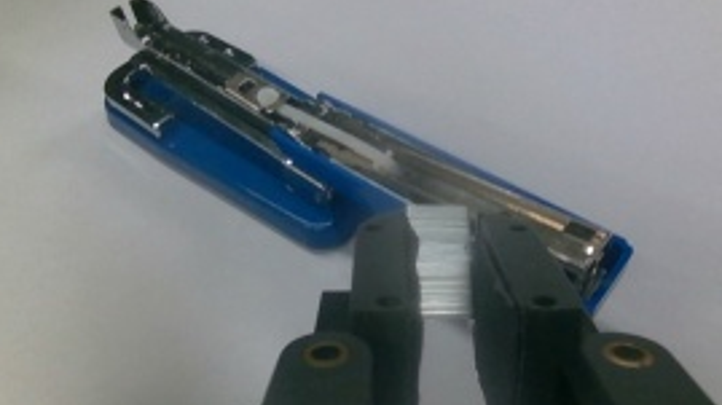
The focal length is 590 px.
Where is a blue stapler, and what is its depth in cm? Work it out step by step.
Location: (283, 148)
Edges: (314, 246), (377, 121)
Span in pixels = √((377 - 314)² + (246 - 121)²) = 140 px
Real span ≈ 4.6 cm
Depth = focal length · real span / span in pixels = 590 · 4.6 / 140 = 19.4 cm
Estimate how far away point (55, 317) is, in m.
0.191
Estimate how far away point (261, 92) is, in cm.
20.1
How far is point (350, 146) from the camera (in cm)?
18.2
